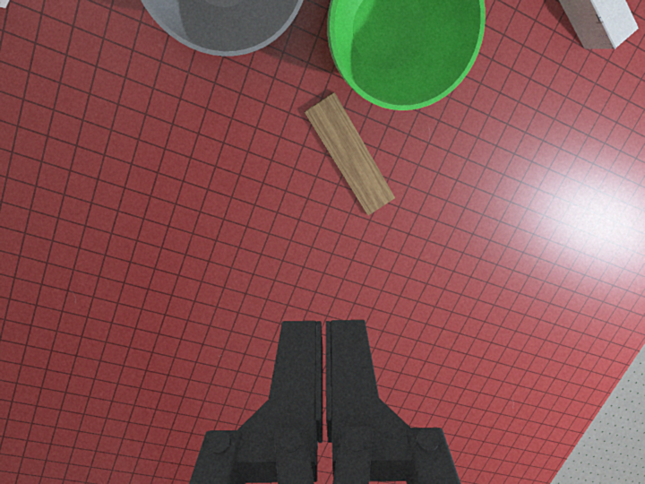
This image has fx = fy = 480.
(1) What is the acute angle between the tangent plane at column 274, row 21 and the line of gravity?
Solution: roughly 27°
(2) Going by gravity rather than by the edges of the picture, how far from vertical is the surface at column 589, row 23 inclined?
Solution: roughly 0°
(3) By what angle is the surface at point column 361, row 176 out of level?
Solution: roughly 0°
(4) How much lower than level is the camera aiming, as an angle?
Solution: roughly 66°
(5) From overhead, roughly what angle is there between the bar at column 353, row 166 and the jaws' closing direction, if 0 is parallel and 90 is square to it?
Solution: roughly 60°
